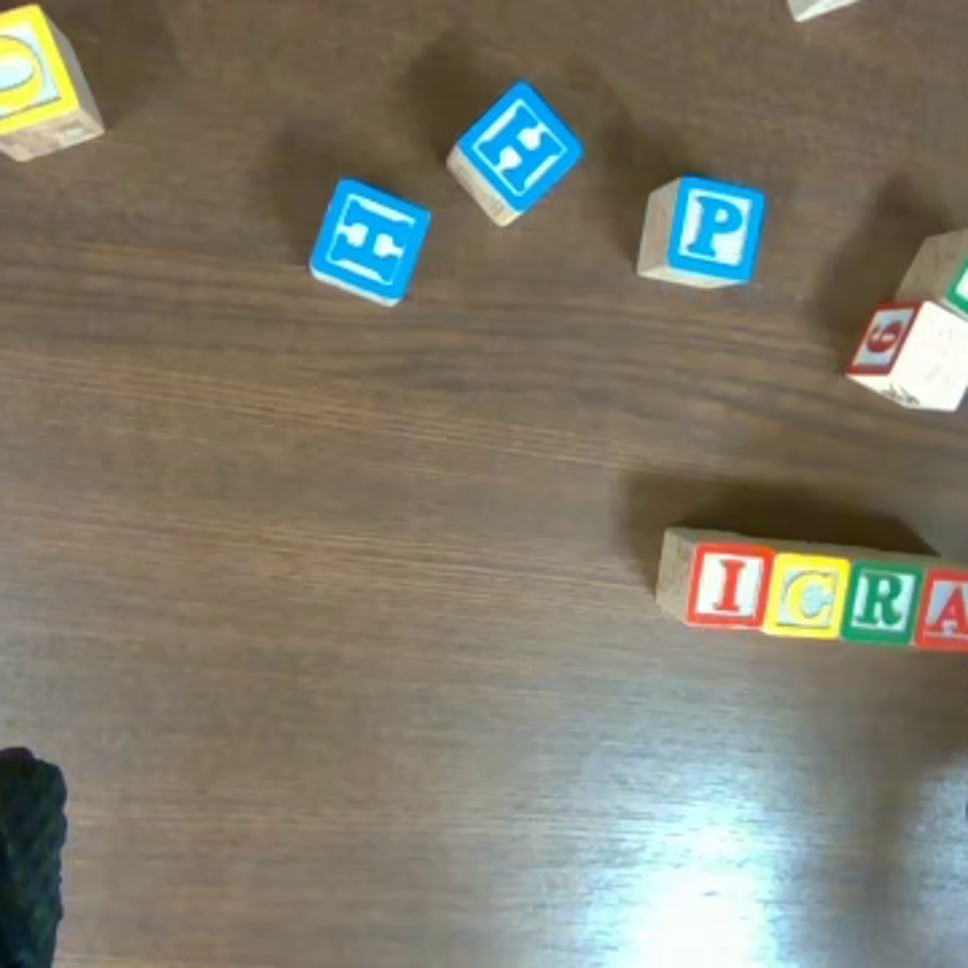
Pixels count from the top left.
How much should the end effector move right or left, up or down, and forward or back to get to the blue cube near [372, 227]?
36 mm left, then 25 mm up, then 208 mm forward
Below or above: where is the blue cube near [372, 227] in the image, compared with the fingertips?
above
